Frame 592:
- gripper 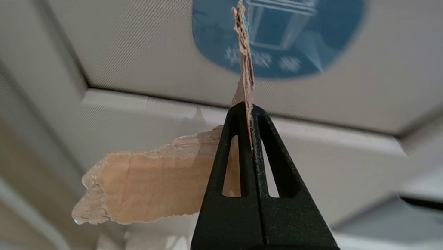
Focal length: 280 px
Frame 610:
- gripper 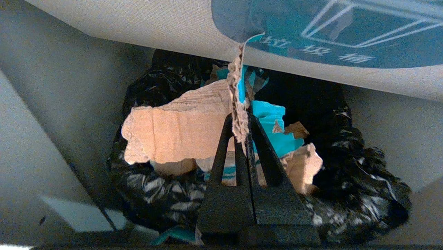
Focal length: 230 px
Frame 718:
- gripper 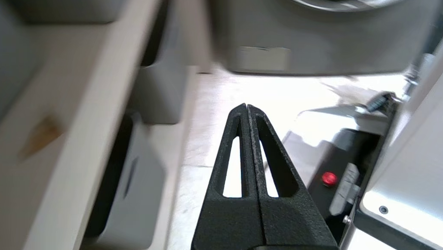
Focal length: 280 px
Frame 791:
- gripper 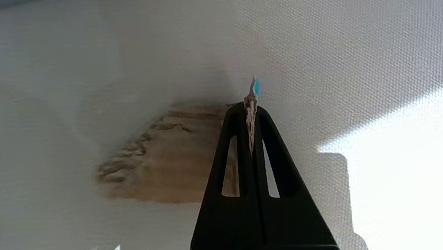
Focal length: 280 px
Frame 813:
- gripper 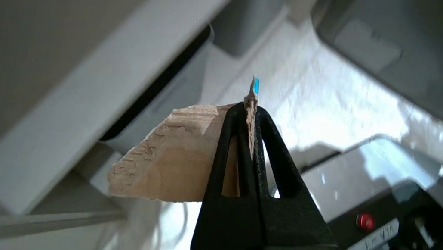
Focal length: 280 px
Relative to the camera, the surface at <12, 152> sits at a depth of 11 in.
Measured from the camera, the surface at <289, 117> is 32 in away.
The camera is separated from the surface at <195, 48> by 18 in.
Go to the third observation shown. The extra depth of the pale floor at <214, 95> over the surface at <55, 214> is 24 in.
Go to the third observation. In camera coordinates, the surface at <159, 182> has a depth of 30 in.
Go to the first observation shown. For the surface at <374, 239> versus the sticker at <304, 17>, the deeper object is the surface at <374, 239>.
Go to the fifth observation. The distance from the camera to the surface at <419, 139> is 32 in.
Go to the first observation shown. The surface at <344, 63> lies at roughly 7 in from the camera.
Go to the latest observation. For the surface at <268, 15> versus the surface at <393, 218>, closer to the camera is the surface at <393, 218>.
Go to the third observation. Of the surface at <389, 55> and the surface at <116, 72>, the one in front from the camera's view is the surface at <116, 72>.
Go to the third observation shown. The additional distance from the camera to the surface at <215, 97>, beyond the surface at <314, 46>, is 6 in.
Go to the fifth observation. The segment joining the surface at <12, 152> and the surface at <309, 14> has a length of 35 in.
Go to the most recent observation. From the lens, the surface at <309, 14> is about 36 in away.
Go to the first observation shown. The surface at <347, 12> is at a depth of 6 in.
